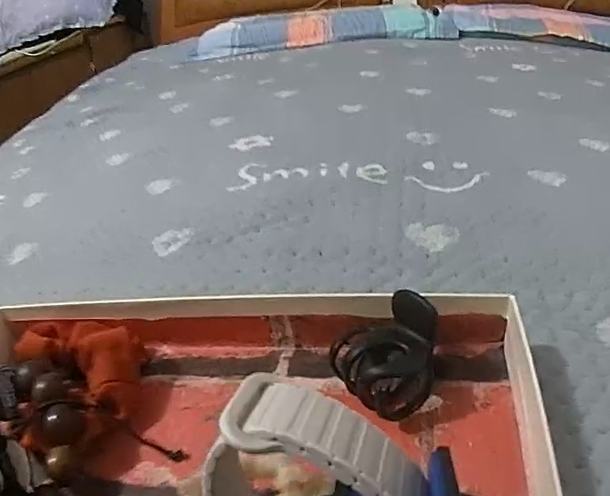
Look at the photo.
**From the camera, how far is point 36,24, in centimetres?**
142.1 cm

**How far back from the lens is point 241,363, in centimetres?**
25.4 cm

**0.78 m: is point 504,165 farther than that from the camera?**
no

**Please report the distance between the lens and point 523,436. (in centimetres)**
18.1 cm

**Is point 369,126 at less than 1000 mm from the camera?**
yes

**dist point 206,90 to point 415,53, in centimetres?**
42.8 cm

